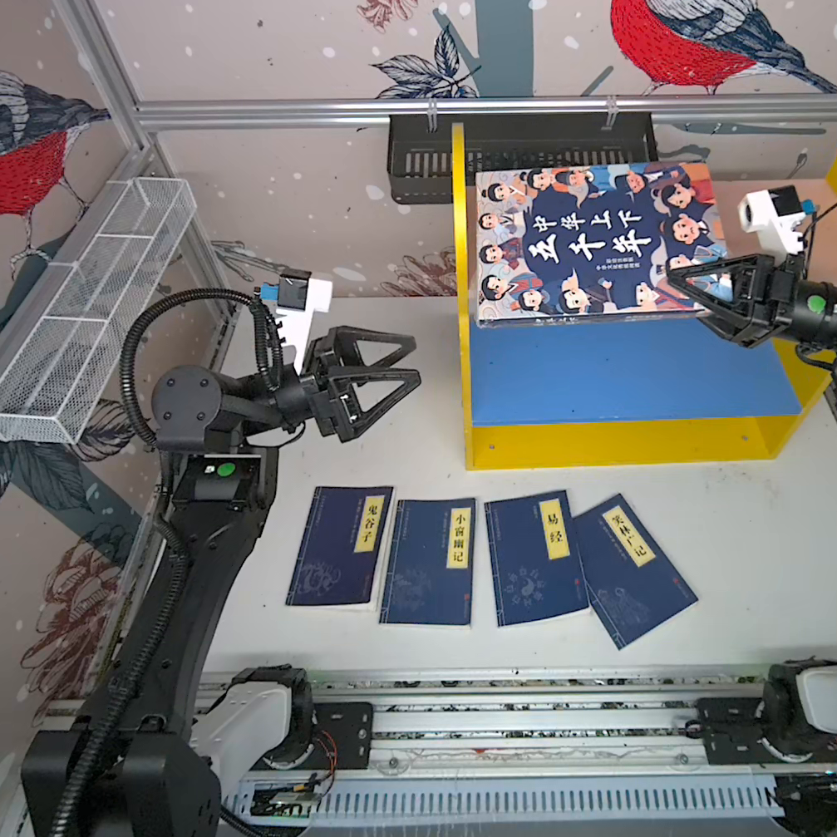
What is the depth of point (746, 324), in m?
0.53
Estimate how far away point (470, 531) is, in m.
0.90
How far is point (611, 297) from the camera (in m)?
0.56
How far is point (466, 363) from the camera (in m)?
0.77
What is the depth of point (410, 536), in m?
0.90
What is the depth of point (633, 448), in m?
1.00
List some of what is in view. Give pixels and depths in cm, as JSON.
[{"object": "rightmost tilted blue book", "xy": [627, 577], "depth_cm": 85.8}]
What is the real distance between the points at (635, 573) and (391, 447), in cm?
43.0
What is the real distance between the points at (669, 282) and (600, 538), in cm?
48.0
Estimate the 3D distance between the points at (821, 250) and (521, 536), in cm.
55.1
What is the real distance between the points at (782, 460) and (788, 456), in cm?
1.0
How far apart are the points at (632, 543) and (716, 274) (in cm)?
48.4
